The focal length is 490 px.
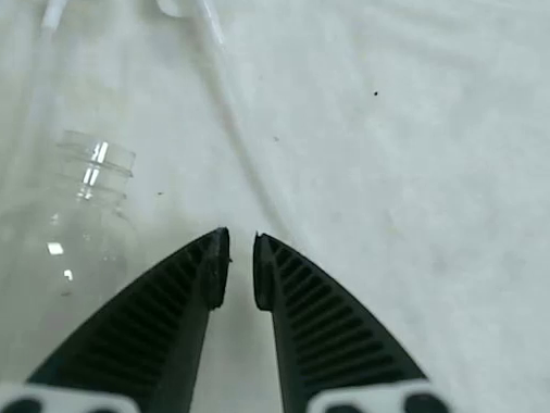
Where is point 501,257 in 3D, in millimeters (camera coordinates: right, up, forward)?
(70, -16, 155)

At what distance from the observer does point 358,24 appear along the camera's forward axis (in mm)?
164

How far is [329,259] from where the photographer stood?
6.13 inches

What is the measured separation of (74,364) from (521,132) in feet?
0.48

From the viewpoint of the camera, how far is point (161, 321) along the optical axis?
4.03 inches

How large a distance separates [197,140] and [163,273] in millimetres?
60

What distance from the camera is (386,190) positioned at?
0.520ft

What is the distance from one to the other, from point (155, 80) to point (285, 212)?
0.06 meters

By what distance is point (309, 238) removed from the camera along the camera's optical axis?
6.17 inches

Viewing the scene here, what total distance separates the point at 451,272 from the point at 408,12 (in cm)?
8.6

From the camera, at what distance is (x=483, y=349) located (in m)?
0.15

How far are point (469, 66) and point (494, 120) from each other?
0.02m

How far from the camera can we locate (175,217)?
0.521 feet

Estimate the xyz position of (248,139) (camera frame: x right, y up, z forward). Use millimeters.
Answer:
(-9, 22, 161)

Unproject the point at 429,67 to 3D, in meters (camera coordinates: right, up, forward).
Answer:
(0.051, 0.046, 0.163)

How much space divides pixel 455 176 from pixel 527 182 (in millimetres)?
22

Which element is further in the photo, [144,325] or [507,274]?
[507,274]

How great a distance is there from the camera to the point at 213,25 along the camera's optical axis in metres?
0.16

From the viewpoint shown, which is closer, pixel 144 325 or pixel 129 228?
pixel 144 325

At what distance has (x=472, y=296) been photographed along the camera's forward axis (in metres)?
0.15

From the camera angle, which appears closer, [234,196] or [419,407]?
[419,407]
